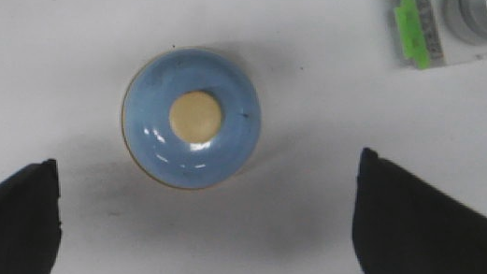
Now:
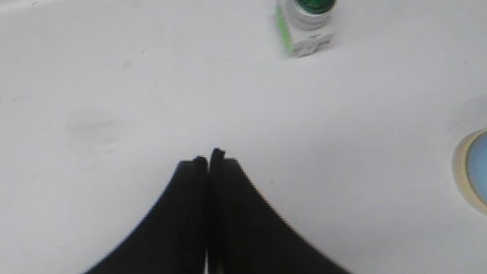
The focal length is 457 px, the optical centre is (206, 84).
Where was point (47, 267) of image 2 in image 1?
out of view
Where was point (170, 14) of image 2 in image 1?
out of view
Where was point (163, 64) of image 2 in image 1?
hidden
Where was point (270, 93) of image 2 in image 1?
[369, 123]
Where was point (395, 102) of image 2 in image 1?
out of view
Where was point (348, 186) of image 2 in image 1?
hidden
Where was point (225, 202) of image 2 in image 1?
on the gripper
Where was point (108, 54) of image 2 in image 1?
[121, 46]
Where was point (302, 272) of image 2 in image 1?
on the gripper
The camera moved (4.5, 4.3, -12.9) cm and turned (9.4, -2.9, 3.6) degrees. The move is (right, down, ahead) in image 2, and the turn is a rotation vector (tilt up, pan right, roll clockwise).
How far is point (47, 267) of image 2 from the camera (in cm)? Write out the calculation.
Same point in image 1: out of view, so can't triangulate
Depth by eye ~ 30.9 cm
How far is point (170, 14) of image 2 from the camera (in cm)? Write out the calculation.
Same point in image 1: out of view, so can't triangulate
Depth by eye ~ 35.8 cm
